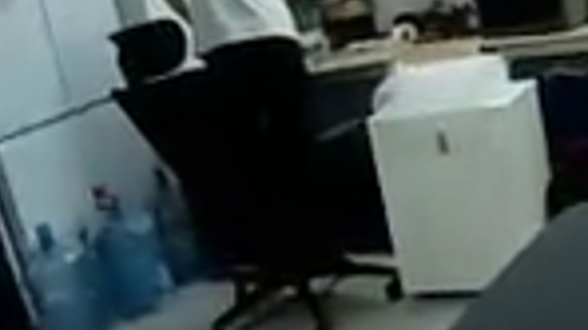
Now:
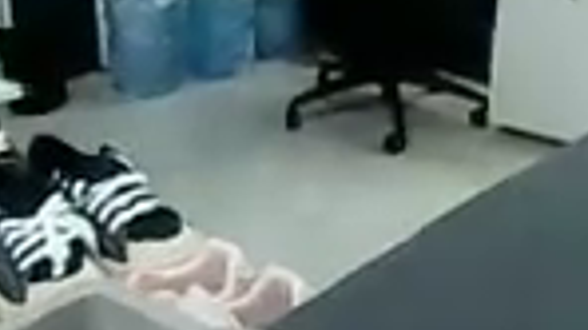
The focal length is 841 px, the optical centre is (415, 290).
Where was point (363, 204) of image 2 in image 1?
out of view
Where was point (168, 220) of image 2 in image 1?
out of view
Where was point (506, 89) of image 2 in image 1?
[411, 256]
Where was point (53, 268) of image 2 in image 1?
out of view
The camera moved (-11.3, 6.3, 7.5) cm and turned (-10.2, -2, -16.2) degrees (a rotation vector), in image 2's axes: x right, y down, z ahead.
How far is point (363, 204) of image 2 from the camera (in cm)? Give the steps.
Same point in image 1: out of view, so can't triangulate
Estimated depth ≈ 217.1 cm
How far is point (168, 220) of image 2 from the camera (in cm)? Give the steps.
Same point in image 1: out of view, so can't triangulate
Estimated depth ≈ 82.7 cm
